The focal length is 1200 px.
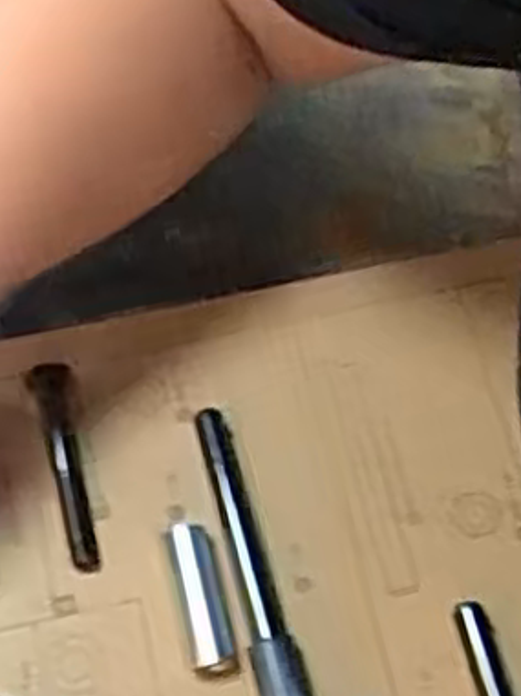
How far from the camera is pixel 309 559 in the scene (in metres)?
0.434

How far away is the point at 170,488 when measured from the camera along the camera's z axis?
17.45 inches

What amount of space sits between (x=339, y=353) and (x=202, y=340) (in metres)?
0.053

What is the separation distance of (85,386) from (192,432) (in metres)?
0.044

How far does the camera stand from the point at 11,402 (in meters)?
0.449

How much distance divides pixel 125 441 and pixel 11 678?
0.094m

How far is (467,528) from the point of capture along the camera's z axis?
0.440m

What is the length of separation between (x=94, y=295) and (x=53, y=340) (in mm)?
36

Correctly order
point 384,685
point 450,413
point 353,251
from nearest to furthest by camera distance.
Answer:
point 384,685, point 450,413, point 353,251

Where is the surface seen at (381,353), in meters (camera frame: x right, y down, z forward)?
(0.047, 0.002, 0.465)

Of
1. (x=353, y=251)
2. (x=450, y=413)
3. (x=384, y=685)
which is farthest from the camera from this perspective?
(x=353, y=251)

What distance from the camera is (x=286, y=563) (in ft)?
1.422

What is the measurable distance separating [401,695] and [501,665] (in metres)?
0.038

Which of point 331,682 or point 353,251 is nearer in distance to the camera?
point 331,682

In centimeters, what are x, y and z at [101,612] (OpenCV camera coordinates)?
(-5.6, 9.4, 42.4)

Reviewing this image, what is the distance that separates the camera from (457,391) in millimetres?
461

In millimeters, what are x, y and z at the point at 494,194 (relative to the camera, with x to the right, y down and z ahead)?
(99, -65, 509)

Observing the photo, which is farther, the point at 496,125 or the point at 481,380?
the point at 496,125

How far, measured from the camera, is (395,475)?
449 millimetres

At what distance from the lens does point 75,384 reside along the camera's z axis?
1.483 ft

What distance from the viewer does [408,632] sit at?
42.3cm

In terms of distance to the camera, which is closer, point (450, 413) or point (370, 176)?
point (450, 413)

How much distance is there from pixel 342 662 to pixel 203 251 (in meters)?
0.179
